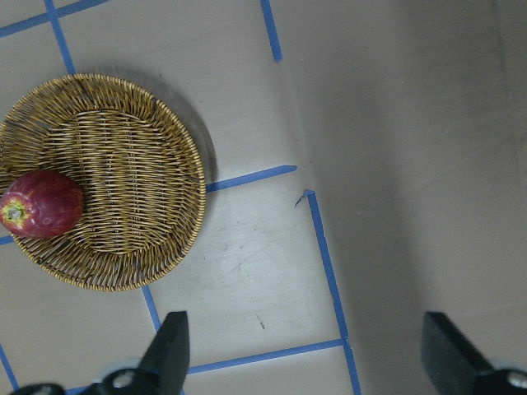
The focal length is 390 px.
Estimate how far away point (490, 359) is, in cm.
49.3
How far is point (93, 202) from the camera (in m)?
0.477
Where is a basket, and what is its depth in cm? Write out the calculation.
Pixel: (92, 127)
Endpoints: (102, 75), (102, 290)
Apparent size = 290 - 75 = 215 px
Real size ≈ 25.1 cm
Distance = focal length · real size / apparent size = 390 · 25.1 / 215 = 45.5 cm
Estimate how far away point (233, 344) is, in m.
0.514
